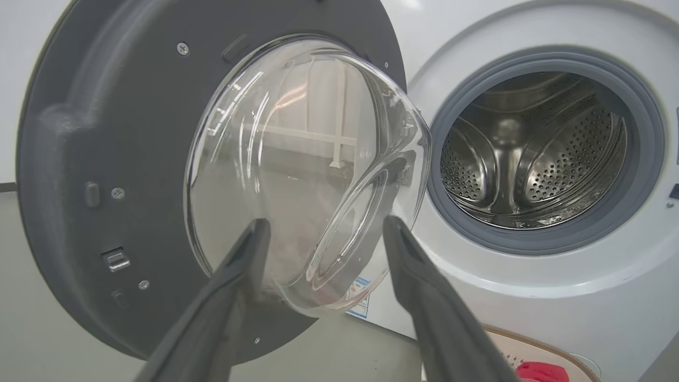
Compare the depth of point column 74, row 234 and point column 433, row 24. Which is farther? point column 433, row 24
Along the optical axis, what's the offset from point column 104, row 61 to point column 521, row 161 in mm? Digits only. 590
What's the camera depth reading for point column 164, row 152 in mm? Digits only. 212
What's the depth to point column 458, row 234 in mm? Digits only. 550
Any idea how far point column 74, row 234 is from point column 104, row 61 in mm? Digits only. 119
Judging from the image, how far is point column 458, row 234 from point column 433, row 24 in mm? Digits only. 363
